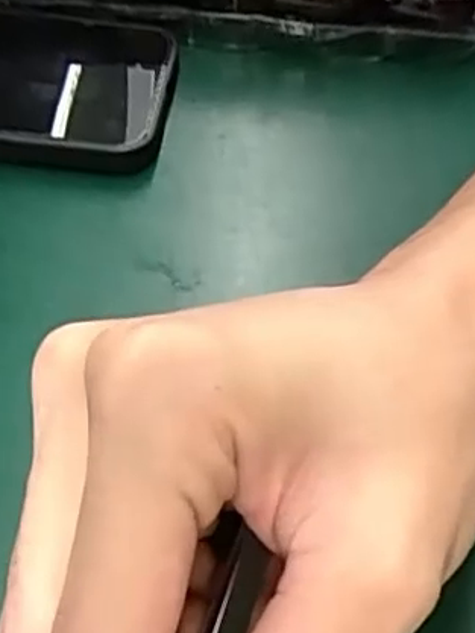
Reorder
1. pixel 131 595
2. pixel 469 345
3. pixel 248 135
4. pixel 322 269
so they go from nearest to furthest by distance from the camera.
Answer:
pixel 131 595 < pixel 469 345 < pixel 322 269 < pixel 248 135

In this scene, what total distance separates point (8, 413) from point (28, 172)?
0.094 meters

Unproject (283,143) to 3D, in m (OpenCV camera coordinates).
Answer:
(0.017, -0.063, 0.328)

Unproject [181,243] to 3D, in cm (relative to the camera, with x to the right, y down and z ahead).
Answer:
(-1.8, -2.3, 28.5)

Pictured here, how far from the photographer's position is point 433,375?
0.558ft

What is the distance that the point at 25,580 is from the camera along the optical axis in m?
0.156

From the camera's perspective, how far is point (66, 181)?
12.08 inches

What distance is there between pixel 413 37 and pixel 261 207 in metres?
0.114

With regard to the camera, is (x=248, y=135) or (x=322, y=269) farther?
(x=248, y=135)

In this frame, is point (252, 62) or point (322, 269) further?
point (252, 62)

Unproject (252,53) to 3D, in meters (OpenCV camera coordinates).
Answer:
(0.007, -0.105, 0.366)

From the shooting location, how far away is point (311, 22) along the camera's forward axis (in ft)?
1.177

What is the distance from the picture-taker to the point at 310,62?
0.368 m

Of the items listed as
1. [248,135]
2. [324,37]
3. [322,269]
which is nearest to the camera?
[322,269]

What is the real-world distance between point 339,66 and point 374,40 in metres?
0.017

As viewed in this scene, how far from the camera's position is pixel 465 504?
0.164 m

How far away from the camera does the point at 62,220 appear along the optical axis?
0.946ft

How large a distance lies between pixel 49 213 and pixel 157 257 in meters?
0.041

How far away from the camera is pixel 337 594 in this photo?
14.7 centimetres

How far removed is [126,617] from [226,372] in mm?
44

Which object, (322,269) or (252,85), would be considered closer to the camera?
(322,269)

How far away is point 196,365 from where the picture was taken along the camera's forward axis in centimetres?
14.7
